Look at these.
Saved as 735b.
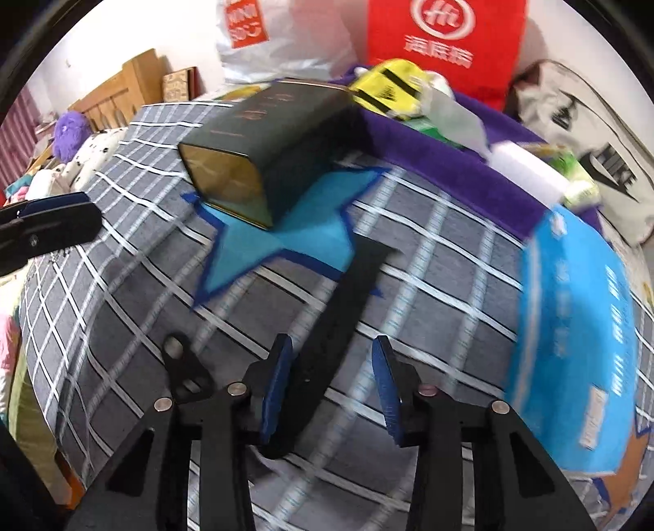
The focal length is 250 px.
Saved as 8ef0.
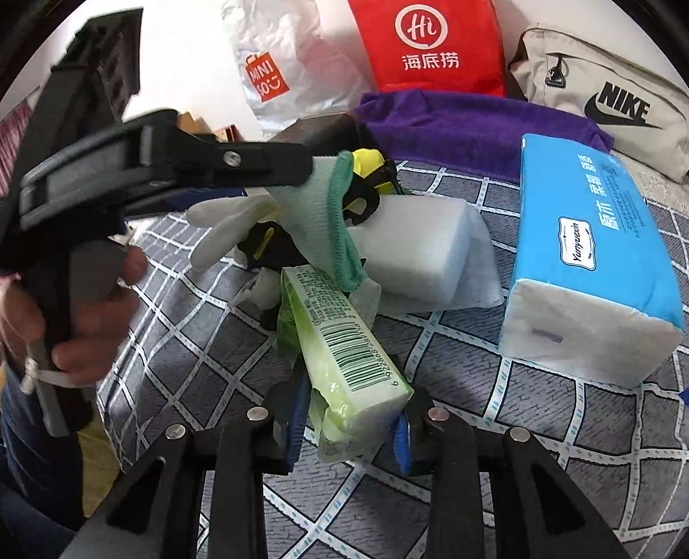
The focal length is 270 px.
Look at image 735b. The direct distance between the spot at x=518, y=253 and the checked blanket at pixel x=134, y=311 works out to 0.28 meters.
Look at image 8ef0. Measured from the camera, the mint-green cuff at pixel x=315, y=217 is 0.11 meters away.
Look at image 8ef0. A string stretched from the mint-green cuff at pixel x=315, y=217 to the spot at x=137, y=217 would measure 0.09 meters.
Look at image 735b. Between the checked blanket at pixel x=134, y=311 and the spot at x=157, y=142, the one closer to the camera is the checked blanket at pixel x=134, y=311.
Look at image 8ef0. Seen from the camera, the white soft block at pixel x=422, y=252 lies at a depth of 0.12 meters.
